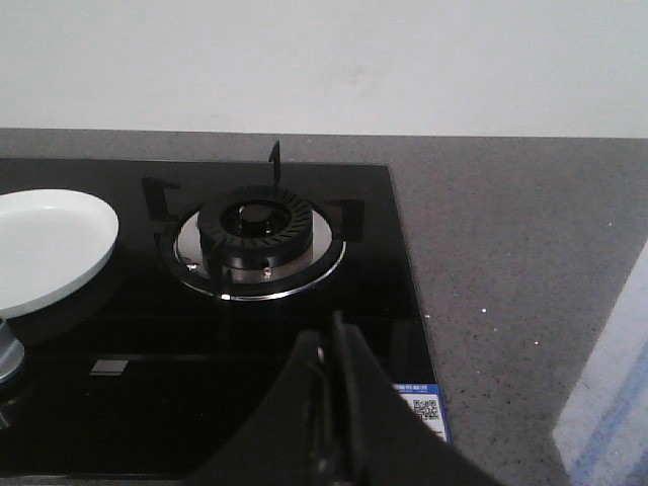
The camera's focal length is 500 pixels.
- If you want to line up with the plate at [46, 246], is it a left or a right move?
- The plate at [46, 246]? left.
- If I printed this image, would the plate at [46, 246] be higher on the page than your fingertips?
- Yes.
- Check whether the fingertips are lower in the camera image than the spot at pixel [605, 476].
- No.
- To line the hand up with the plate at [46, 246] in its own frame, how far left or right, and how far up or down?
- Go 26.5 cm left and 10.9 cm down.
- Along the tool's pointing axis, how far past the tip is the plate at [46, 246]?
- 34.0 cm forward.
